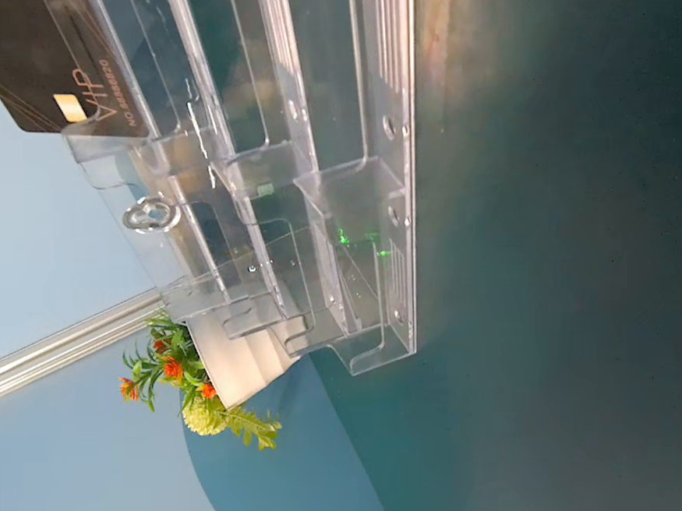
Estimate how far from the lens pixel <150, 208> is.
Roughly 9 inches.

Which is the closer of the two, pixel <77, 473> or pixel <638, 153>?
Pixel <638, 153>.

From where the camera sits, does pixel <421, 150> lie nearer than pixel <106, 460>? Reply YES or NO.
YES.

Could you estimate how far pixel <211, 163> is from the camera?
Roughly 8 inches.

